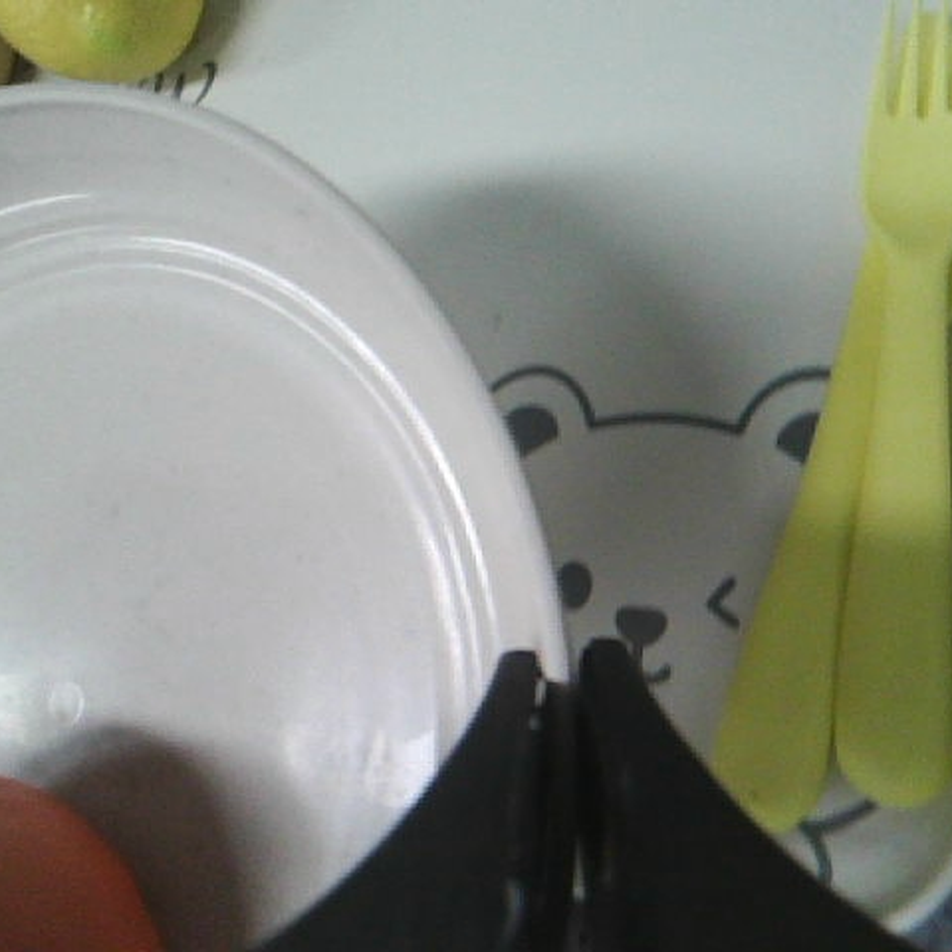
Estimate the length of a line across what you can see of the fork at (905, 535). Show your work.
Physical size ~ 15.1 cm
Edges: (893, 804), (927, 73)
Size in the image = sqrt((927 - 893)**2 + (804 - 73)**2) = 732 px
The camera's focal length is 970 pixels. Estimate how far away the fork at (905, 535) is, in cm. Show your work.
Distance = focal length * physical size / size in the image = 970 * 15.1 / 732 = 20.0 cm
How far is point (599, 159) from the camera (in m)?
0.249
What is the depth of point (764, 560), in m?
0.208
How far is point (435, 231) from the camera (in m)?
0.263
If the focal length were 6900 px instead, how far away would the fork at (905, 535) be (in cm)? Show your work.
Distance = focal length * physical size / size in the image = 6900 * 15.1 / 732 = 142.3 cm
